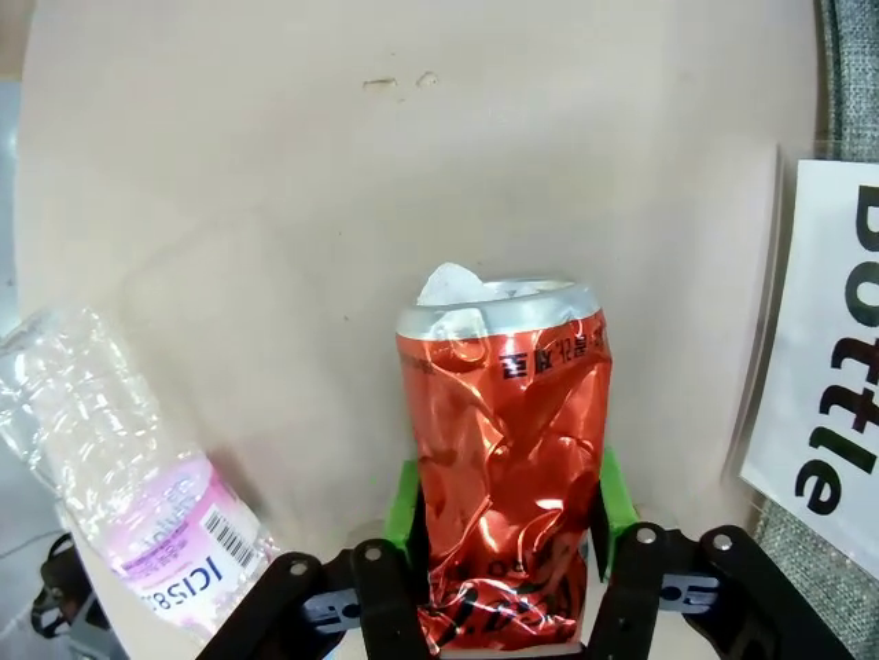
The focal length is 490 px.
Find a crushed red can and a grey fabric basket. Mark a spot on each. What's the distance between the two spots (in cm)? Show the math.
Crushed red can: at (504, 377), depth ≈ 10.5 cm
Grey fabric basket: at (841, 591), depth ≈ 10.4 cm
Difference in the image plane ≈ 12.6 cm
Depth difference = 10.5 − 10.4 = 0.1 cm
Straight-line distance = √(difference in the image plane² + depth difference²) = √(12.6² + 0.1²) = 12.6 cm
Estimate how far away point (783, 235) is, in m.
0.134
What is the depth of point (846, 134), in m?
0.108
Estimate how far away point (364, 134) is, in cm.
13.6
